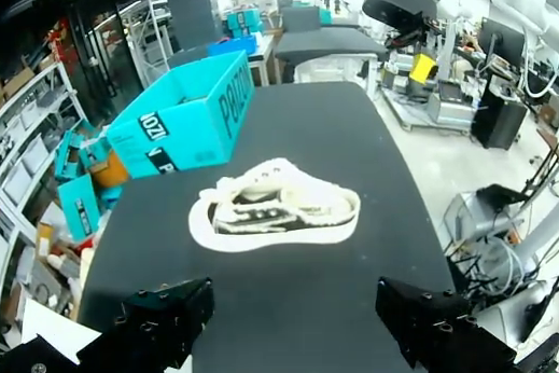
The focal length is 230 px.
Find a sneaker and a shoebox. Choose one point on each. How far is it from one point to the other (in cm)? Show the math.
Sneaker: pixel (274, 204), depth ~ 33.3 cm
Shoebox: pixel (183, 123), depth ~ 38.2 cm
Gap across the image ~ 23.9 cm
Depth gap = 38.2 - 33.3 = 4.9 cm
Total distance = sqrt(gap across the image**2 + depth gap**2) = sqrt(23.9**2 + 4.9**2) = 24.4 cm
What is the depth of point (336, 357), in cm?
23.0
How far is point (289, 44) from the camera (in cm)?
123.1
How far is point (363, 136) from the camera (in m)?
0.494
